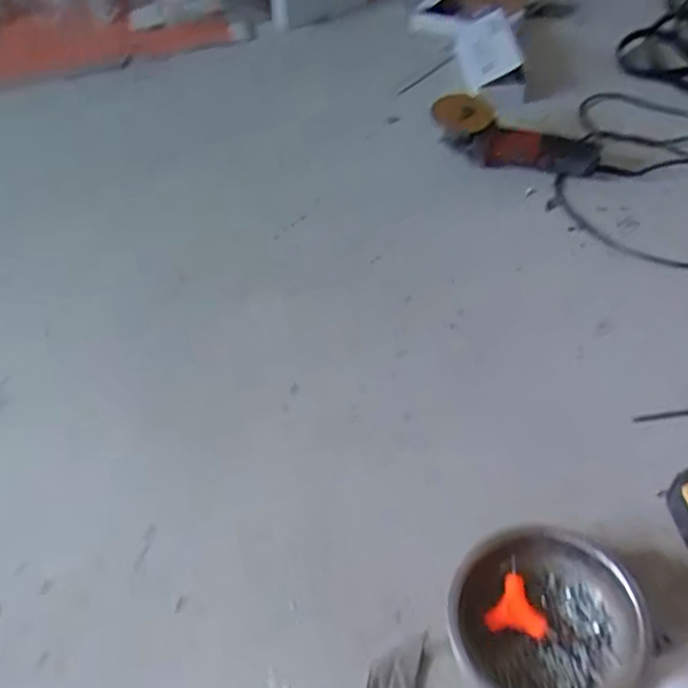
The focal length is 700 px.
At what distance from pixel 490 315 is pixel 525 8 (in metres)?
0.768

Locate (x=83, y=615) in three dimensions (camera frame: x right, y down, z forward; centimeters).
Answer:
(-28.4, 29.5, 76.5)

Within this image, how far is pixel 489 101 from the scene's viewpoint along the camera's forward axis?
1200 millimetres

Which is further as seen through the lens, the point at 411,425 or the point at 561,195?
the point at 561,195

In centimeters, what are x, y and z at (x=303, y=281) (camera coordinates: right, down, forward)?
(-6.1, -9.3, 105.2)

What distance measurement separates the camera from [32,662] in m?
0.727

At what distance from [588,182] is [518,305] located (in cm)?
29.1

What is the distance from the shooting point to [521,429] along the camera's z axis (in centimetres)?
90.7

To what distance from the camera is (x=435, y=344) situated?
37.57 inches

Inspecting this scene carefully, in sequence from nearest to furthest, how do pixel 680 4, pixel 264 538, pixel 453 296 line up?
pixel 264 538, pixel 453 296, pixel 680 4

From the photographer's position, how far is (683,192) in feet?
3.682

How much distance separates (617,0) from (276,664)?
1447 millimetres

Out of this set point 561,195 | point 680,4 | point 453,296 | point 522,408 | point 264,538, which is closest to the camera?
point 264,538

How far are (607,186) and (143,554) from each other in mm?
890

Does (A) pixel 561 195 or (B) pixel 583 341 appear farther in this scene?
(A) pixel 561 195

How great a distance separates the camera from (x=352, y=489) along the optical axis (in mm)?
868

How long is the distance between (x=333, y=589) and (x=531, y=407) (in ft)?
1.127

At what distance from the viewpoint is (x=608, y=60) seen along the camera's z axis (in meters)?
1.421

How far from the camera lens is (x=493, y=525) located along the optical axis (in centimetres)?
86.1

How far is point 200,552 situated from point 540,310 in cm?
55.7

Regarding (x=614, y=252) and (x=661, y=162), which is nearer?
(x=614, y=252)

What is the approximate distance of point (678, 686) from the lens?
62.0cm

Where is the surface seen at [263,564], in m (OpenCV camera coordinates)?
(-0.093, 0.254, 0.812)
